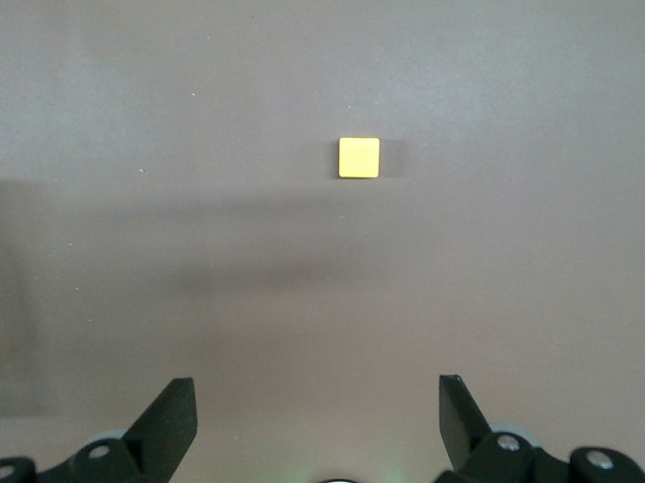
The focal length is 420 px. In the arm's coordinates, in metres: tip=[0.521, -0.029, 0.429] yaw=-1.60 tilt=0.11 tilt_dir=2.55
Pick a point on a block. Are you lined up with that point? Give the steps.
Block: at (359, 153)
Going straight down, the gripper lands at: (352, 209)
Offset right in the image ≈ 0.011 m
Offset up in the image ≈ 0.079 m
Image right, in the arm's axes = (cos(yaw), sin(yaw)) = (cos(-1.60), sin(-1.60)) = (-0.029, -1.000)
Image up, in the arm's axes = (-sin(yaw), cos(yaw)) = (1.000, -0.029)
Move = offset right × image right + offset up × image up = 0.011 × (-0.029, -1.000) + 0.079 × (1.000, -0.029) = (0.079, -0.013) m
New position = tip + move = (0.521, -0.029) + (0.079, -0.013) = (0.600, -0.042) m
Length of the move = √(0.079² + (-0.013)²) = 0.080 m
Lined up (within 0.02 m)? 0.080 ≥ 0.02, so no
